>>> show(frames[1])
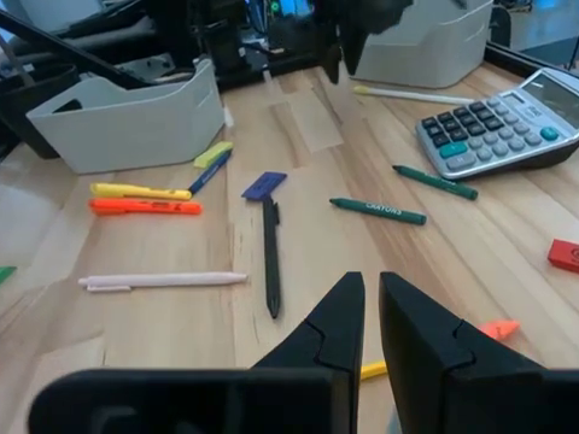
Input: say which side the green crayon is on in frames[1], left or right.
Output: right
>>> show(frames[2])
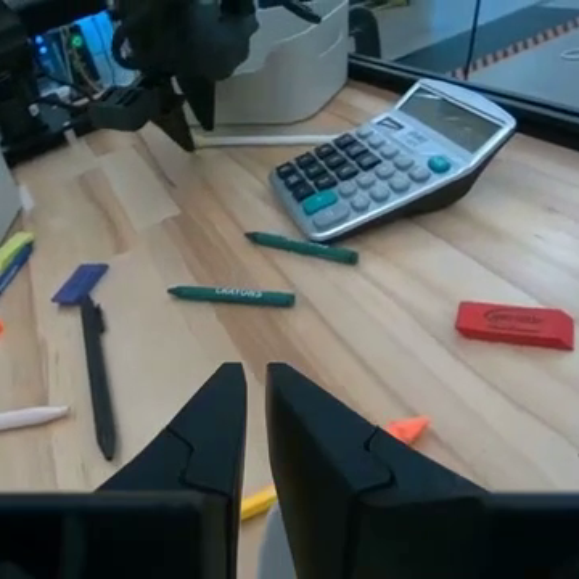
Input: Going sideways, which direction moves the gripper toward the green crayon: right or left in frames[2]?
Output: left
